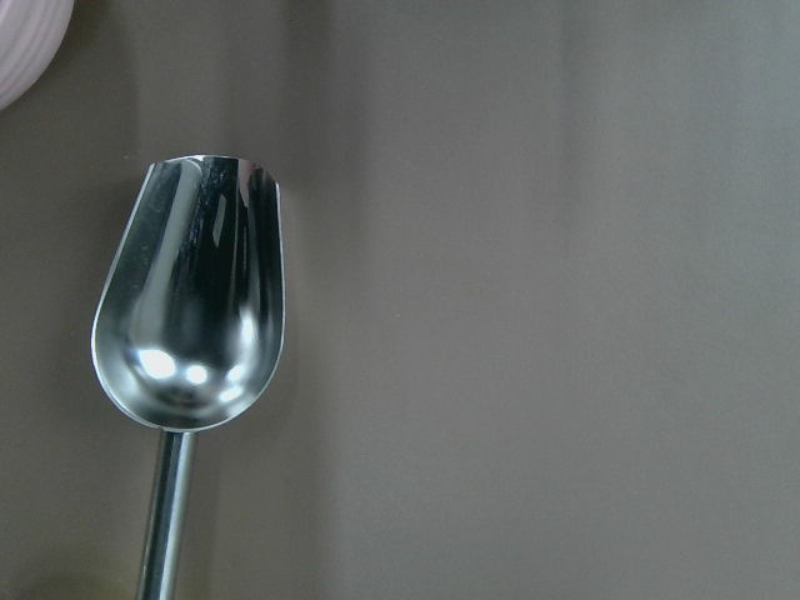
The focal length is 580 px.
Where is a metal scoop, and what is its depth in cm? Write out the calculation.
Pixel: (188, 334)
Edges: (99, 377), (270, 377)
Size in the image = 270 - 99 = 171 px
Physical size ≈ 8.6 cm
Distance = focal length × physical size / size in the image = 580 × 8.6 / 171 = 29.2 cm
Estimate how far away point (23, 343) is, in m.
0.337
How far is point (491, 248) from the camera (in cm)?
32.7
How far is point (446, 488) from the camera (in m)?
0.342
